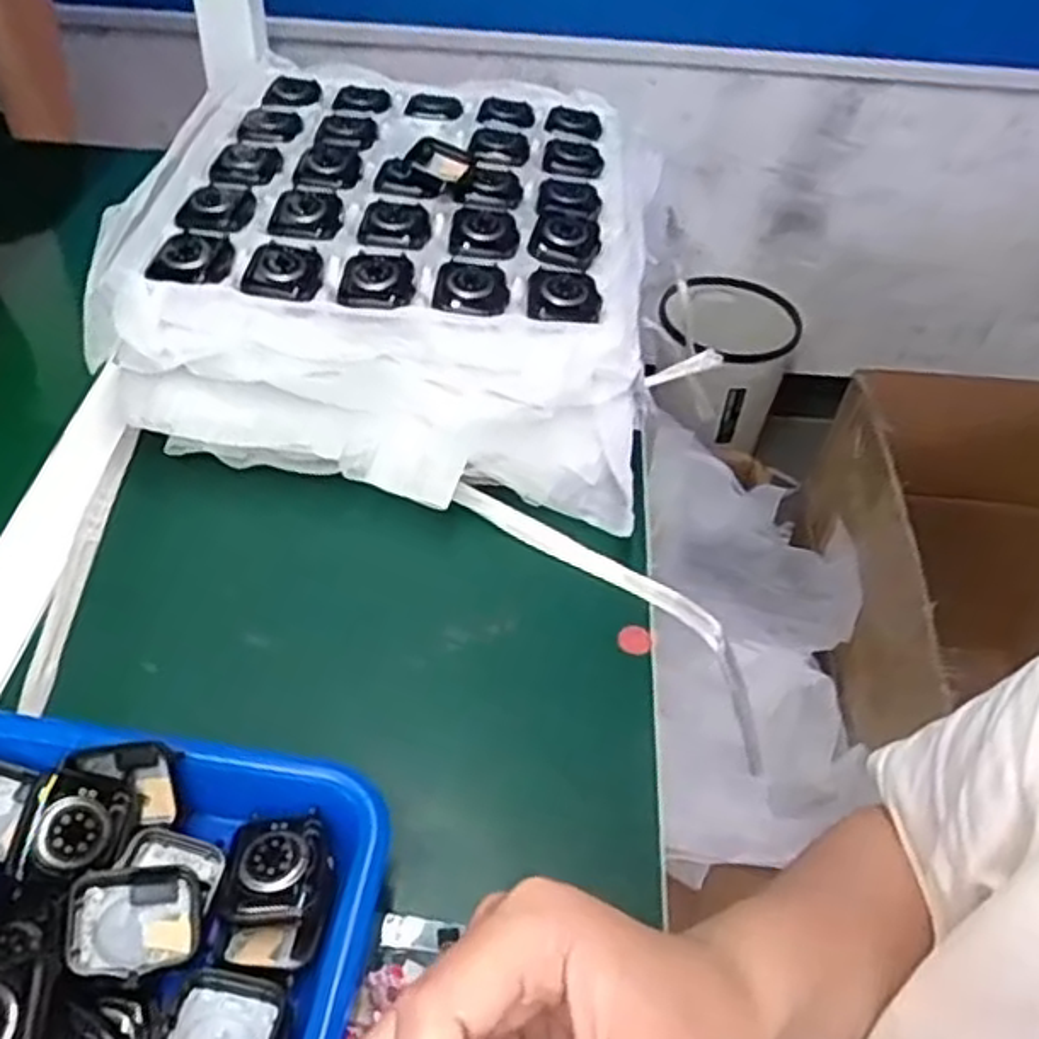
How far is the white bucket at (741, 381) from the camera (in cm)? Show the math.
Opposite edges: (729, 276), (730, 451)
Real size ≈ 23.4 cm
Size in the image = sqrt((730 - 729)^2 + (451 - 276)^2) = 175 px
Focal length ≈ 950 px
Depth = focal length * real size / size in the image = 950 * 23.4 / 175 = 127.0 cm
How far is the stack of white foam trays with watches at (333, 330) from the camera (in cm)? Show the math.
Opposite edges: (82, 297), (641, 297)
Real size ≈ 33.2 cm
Size in the image = 641 - 82 = 559 px
Depth = focal length * real size / size in the image = 950 * 33.2 / 559 = 56.4 cm
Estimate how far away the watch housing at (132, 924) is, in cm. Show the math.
Opposite edges: (66, 923), (200, 924)
Real size ≈ 4.6 cm
Size in the image = sqrt((200 - 66)^2 + (924 - 923)^2) = 134 px
Depth = focal length * real size / size in the image = 950 * 4.6 / 134 = 32.6 cm
